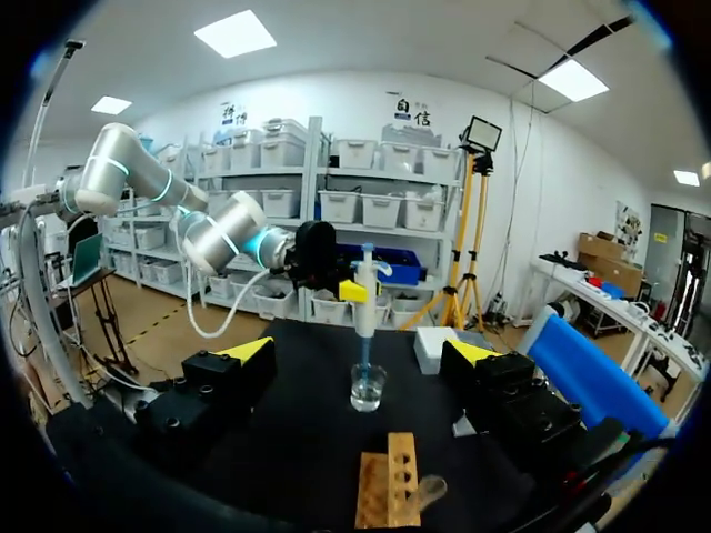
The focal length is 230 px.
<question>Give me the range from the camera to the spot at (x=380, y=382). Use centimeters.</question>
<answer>37.5 cm.</answer>
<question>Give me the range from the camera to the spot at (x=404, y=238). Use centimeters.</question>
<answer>227.1 cm.</answer>
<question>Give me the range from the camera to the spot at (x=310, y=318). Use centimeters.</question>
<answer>197.3 cm.</answer>
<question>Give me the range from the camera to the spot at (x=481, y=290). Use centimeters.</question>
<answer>234.7 cm.</answer>
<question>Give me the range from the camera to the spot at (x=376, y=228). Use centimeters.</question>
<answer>172.7 cm.</answer>
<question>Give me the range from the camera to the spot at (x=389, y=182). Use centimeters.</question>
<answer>206.6 cm.</answer>
